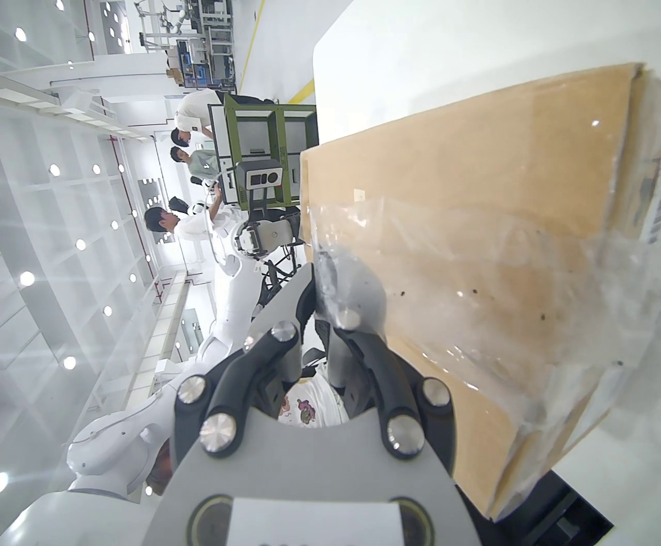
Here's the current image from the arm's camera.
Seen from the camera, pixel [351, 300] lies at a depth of 4 inches.
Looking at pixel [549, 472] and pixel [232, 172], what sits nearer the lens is pixel [549, 472].
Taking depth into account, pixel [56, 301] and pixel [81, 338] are 31 inches apart.
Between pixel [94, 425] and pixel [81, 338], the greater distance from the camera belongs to pixel [81, 338].
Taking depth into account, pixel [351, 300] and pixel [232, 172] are 76 inches apart.
